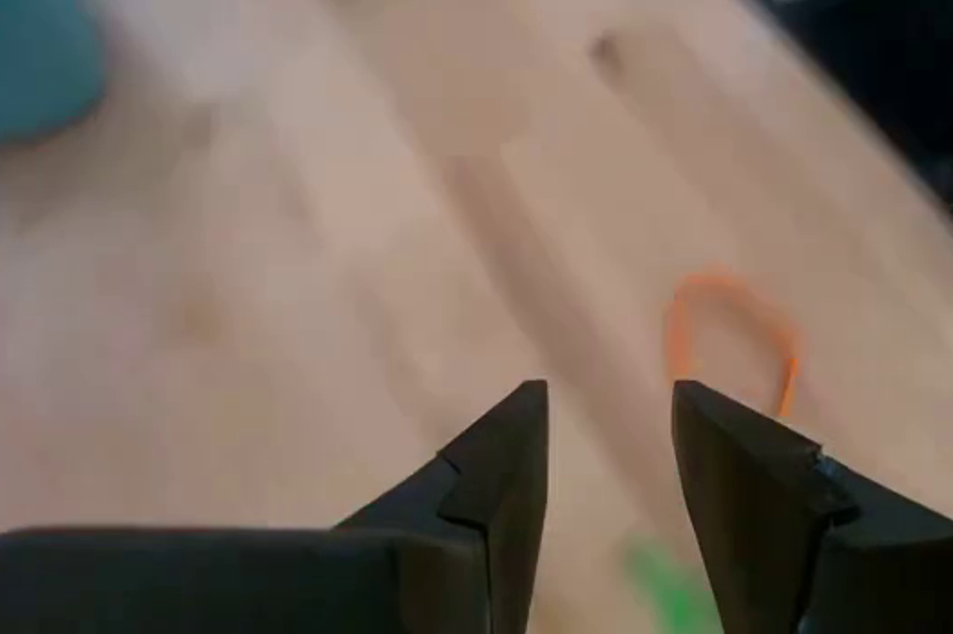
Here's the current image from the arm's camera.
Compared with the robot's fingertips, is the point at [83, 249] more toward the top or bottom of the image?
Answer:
Top
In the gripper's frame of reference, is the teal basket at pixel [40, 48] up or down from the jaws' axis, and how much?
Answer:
7.4 cm up
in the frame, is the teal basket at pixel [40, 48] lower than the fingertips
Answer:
No
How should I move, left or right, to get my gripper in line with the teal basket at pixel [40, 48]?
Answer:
Left
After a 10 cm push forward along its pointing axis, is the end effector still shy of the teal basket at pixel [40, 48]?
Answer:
Yes
